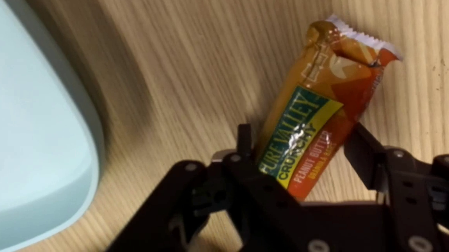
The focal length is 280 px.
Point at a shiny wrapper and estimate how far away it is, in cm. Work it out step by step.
Position in the image: (319, 100)
Edge pixels: (284, 81), (353, 128)
Apparent size = sqrt((353 - 284)**2 + (128 - 81)**2) = 83 px
True size ~ 4.2 cm
Distance = focal length * true size / apparent size = 280 * 4.2 / 83 = 14.2 cm
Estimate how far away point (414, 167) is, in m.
0.111
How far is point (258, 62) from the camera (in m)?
0.156
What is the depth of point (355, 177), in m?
0.182
